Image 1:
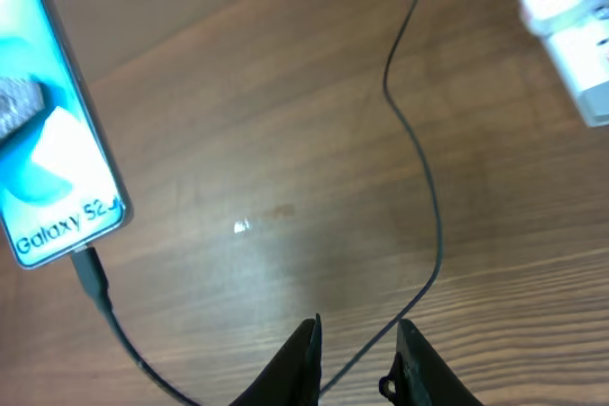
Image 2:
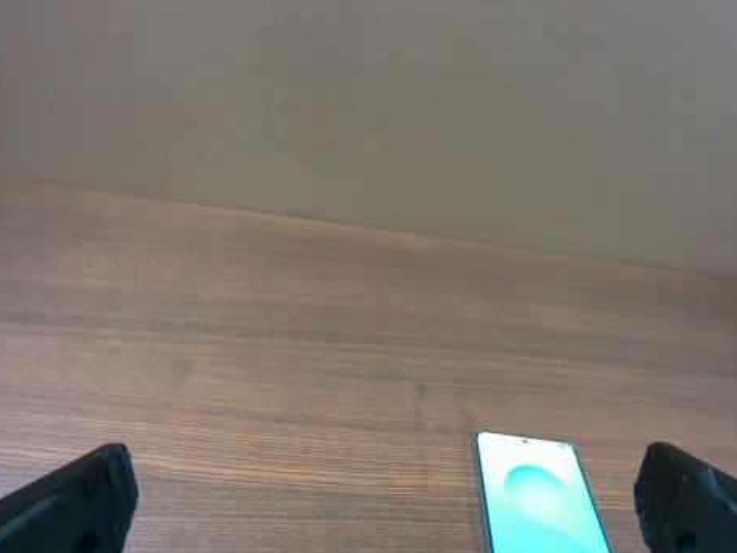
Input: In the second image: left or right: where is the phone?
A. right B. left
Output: A.
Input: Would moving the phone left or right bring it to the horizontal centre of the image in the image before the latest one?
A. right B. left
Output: A.
